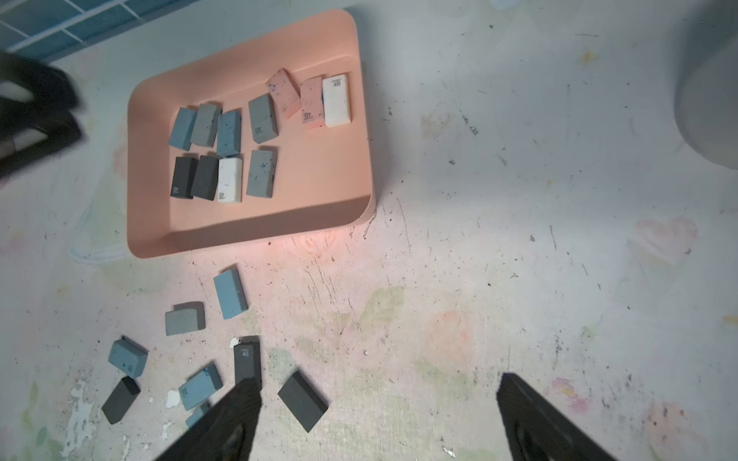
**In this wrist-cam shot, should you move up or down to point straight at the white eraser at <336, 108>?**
up

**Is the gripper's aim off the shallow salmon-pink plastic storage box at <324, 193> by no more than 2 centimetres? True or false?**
false

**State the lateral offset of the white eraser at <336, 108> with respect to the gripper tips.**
3.8 centimetres to the left

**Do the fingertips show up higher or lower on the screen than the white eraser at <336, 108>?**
lower

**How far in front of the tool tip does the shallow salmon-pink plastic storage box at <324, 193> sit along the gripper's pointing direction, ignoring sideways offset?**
19.6 centimetres

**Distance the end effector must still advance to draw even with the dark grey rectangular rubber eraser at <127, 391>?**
13.0 centimetres

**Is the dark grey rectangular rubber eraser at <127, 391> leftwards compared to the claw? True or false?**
true

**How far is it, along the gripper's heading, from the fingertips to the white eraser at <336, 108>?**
22.8 centimetres

